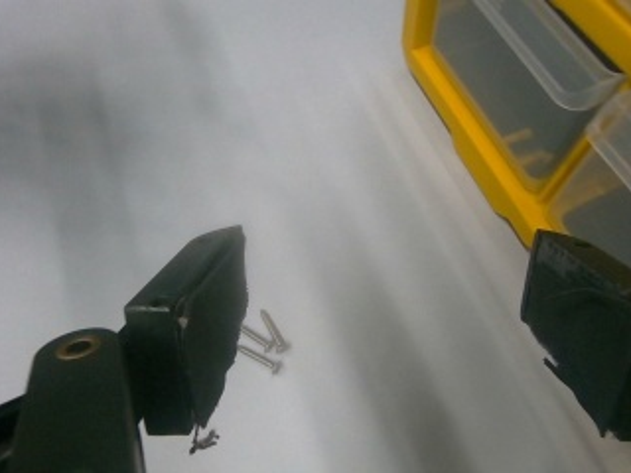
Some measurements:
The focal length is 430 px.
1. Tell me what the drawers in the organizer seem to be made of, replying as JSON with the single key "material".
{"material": "clear plastic"}
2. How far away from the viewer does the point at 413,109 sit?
Seen from the camera, the point at 413,109 lies at a depth of 26.8 centimeters.
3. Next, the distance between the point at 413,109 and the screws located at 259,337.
Measured point to point, the point at 413,109 and the screws located at 259,337 are 16.8 centimeters apart.
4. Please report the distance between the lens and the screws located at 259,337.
In this image, the depth of the screws located at 259,337 is roughly 21.7 centimeters.
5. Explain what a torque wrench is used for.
A torque wrench is used to tighten a fastener to a specific torque so that it's neither too loose nor too tight.
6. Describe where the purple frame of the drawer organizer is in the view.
The organizer's frame is yellow, not purple, and it's in the upper right of the view.
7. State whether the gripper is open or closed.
The gripper is open, with a wide gap between its two dark fingers.
